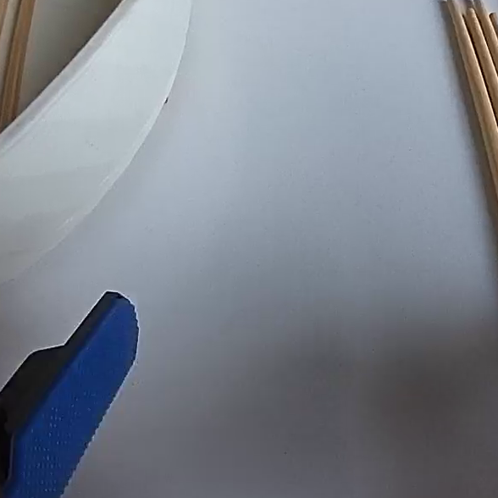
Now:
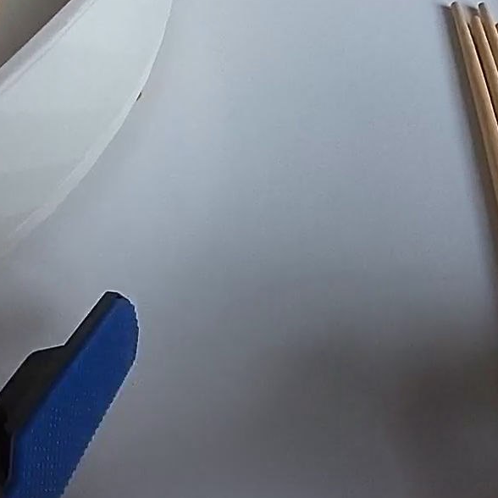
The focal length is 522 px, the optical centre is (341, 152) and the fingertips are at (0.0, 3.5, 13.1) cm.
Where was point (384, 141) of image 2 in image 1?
[389, 135]
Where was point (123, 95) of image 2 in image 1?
[151, 102]
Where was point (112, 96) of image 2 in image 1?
[142, 104]
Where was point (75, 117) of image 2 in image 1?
[110, 124]
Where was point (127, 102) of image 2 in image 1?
[155, 107]
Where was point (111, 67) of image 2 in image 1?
[139, 79]
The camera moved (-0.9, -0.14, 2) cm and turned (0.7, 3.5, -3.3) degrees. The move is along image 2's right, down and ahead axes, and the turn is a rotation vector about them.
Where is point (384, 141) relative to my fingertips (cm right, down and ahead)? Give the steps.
Match in image 1: (389, 135)
Lens distortion: small
Without the rotation = (389, 135) rotated by (-0.7, -3.5, 3.3) degrees = (358, 143)
Shift in x = 358 − 384 = -26 px
Pixels from centre = 358 − 341 = 17 px
Depth = (focal length × move right − pixels from centre × move ahead) ÷ shift = (522 × (-0.9) − 17 × 2) ÷ (-26) = (-469.8 − 34) ÷ (-26) = -503.8 ÷ (-26) = 19.4 cm
Right of the camera = (x − centre x) × depth ÷ focal length = (384 − 341) × 19.4 ÷ 522 = 1.6 cm
Down from the camera = (y − centre y) × depth ÷ focal length = (141 − 152) × 19.4 ÷ 522 = -0.4 cm
From the fingertips = (right, down, depth) − fingertips = (1.6, -0.4, 19.4) − (0.0, 3.5, 13.1) = (1.6, -3.9, 6.3) cm
Is that point where the fingertips would close? no
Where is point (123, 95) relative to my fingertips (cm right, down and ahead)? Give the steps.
Match in image 1: (151, 102)
Lens distortion: too large to triangulate
Estimated depth ≈ 15.0 cm
Right of the camera ≈ -6.7 cm
Down from the camera ≈ -1.8 cm
From the fingertips = (right, down, depth) − fingertips = (-6.7, -1.8, 15.0) − (0.0, 3.5, 13.1) = (-6.7, -5.3, 1.9) cm
Is that point where the fingertips would close? no
